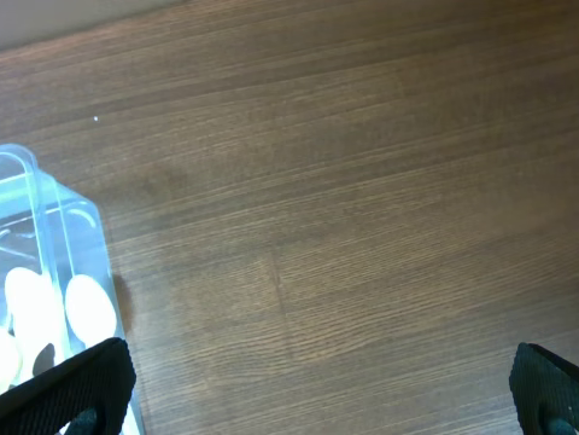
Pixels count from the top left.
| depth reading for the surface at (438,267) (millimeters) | 337 |
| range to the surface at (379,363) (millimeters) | 323 |
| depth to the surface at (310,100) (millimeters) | 385 |
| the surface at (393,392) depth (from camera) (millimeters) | 317 |
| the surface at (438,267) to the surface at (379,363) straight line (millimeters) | 97 |
